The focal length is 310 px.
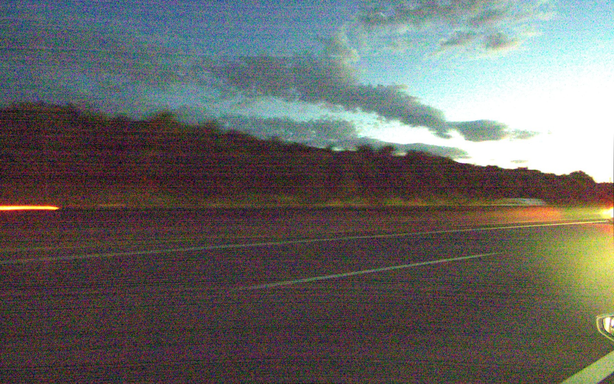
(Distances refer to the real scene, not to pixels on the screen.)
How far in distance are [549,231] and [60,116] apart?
38.8 metres

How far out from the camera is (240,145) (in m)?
37.4

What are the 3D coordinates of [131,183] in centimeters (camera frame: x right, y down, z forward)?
(-1754, -101, 3110)

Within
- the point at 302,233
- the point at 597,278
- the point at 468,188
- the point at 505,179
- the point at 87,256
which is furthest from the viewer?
the point at 505,179

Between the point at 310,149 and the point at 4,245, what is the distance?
4031cm

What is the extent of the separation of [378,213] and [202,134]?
94.5ft

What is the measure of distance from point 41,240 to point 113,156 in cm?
3025

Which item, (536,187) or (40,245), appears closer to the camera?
(40,245)

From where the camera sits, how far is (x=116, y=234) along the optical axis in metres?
8.10

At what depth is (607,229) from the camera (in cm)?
1514

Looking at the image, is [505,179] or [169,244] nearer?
[169,244]

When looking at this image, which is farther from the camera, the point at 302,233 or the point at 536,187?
the point at 536,187

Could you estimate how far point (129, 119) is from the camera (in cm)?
4531

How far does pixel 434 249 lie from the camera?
8609 millimetres

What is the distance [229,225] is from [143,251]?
8.96 ft

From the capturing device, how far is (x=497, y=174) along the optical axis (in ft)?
216

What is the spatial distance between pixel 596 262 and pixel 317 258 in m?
6.41

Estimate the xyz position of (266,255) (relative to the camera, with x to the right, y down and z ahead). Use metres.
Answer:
(-1.00, 1.35, 7.25)

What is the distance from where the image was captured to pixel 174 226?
883cm

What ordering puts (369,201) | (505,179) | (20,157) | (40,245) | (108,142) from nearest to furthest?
(40,245) < (20,157) < (108,142) < (369,201) < (505,179)

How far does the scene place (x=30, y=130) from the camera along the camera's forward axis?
96.8 ft

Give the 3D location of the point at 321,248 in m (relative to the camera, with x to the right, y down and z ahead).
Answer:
(0.32, 1.35, 8.24)

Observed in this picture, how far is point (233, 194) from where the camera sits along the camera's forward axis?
3489cm
